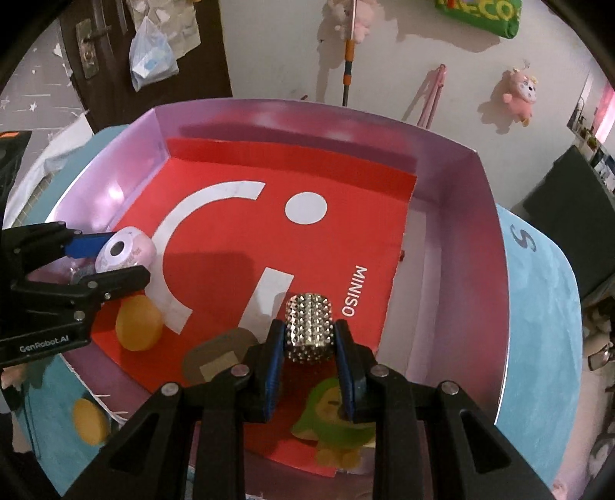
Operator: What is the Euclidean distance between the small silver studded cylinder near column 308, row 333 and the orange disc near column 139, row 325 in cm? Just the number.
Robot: 11
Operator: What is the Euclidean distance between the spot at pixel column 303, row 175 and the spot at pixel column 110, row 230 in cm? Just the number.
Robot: 20
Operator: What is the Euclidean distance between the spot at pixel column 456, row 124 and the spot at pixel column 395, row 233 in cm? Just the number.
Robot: 109
